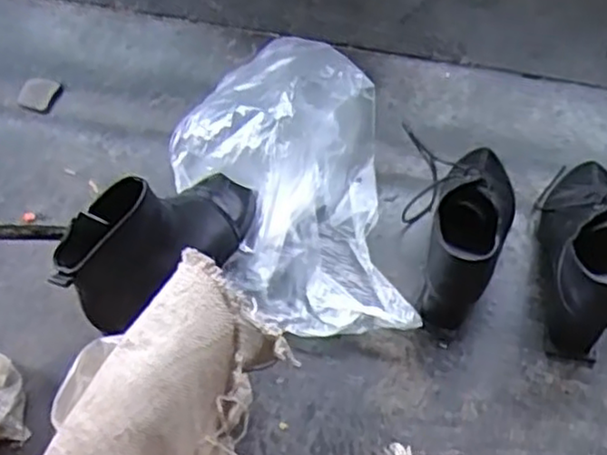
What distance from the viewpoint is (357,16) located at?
0.88 meters

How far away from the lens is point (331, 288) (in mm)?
703

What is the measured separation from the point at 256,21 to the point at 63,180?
0.30 metres

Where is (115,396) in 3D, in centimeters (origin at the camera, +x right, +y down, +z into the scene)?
(-6.7, 6.0, 25.5)

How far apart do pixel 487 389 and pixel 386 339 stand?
10.6 cm

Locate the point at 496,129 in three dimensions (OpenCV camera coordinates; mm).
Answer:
(217, -111, 805)

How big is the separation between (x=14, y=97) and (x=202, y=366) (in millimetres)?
678

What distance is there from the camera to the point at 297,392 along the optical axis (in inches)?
26.59

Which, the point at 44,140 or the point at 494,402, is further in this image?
the point at 44,140

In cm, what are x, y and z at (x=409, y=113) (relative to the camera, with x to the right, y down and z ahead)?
(12.1, -12.9, 81.3)

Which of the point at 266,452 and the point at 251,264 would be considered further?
the point at 251,264

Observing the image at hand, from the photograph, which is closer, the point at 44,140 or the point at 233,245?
the point at 233,245

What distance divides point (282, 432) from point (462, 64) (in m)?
0.47

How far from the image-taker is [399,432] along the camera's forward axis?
658mm

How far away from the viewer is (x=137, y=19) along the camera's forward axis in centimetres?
87.3

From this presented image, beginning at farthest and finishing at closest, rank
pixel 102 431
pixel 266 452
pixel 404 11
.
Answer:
pixel 404 11, pixel 266 452, pixel 102 431

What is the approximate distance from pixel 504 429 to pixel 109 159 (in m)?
0.49

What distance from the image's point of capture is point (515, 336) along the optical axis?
2.304 feet

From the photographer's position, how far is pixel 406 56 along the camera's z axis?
0.84 meters

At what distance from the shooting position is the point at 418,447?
64.9 cm

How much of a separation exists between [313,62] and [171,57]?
200mm

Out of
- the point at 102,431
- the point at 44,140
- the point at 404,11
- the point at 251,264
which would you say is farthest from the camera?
the point at 404,11

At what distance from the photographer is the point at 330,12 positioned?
2.892 ft
